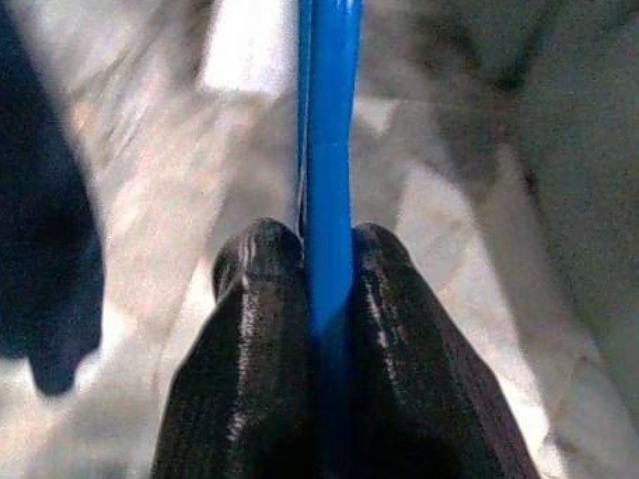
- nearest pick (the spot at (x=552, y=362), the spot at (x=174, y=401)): the spot at (x=174, y=401)
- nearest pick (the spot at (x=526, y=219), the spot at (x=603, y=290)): the spot at (x=603, y=290)
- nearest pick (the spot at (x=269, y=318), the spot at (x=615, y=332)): the spot at (x=269, y=318)
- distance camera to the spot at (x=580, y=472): 32in
